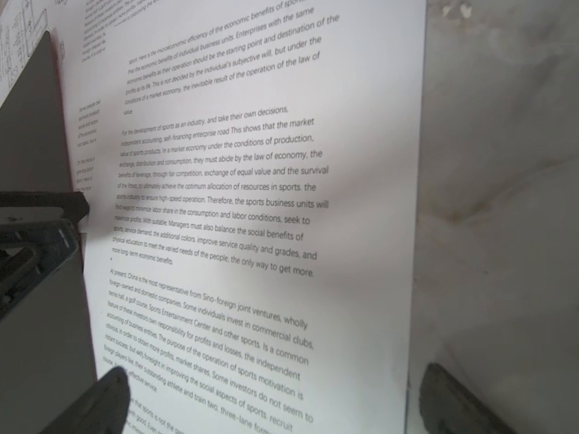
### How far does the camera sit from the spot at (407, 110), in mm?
105 millimeters

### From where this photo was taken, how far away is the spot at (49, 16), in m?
0.264 meters

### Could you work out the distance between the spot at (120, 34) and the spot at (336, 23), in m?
0.161 meters

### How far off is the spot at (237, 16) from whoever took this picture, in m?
0.146 meters

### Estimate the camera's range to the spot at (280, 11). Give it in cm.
13.3 centimeters

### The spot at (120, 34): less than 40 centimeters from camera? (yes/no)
yes

